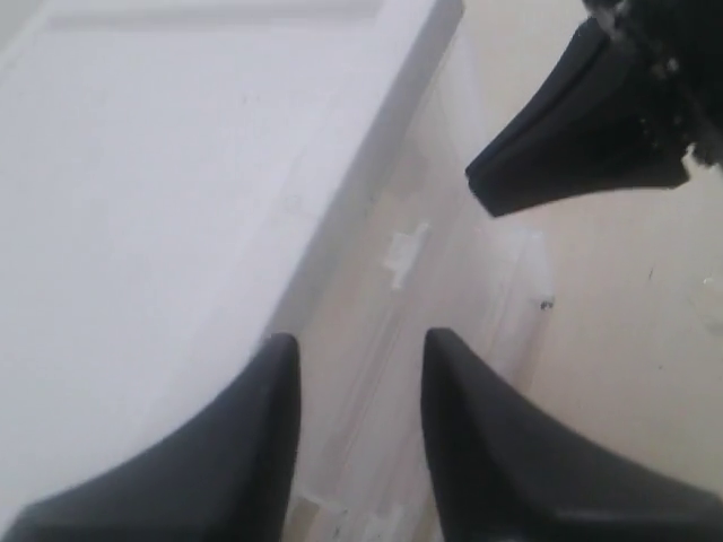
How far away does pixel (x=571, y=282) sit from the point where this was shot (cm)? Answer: 36.5cm
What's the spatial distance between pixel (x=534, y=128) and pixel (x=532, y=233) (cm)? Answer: 21.3cm
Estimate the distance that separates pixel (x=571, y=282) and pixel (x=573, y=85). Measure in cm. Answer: 21.0cm
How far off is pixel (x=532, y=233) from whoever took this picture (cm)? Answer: 39.3cm
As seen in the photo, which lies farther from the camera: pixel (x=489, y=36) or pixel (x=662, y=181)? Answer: pixel (x=489, y=36)
